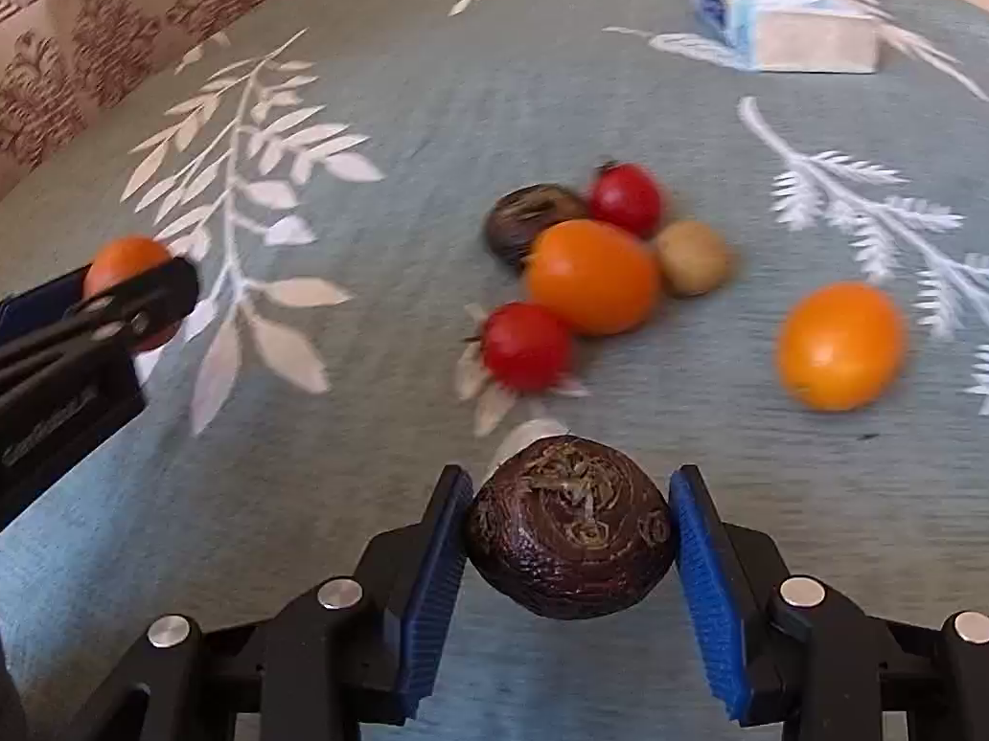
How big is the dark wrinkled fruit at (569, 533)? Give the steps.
Physical span ~ 3.5 cm
Opposite edges: (510, 597), (635, 464)
Span in pixels = sqrt((635 - 510)**2 + (597 - 464)**2) = 183 px
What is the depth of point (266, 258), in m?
0.23
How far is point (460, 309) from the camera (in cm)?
20.7
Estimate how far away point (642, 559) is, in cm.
10.2
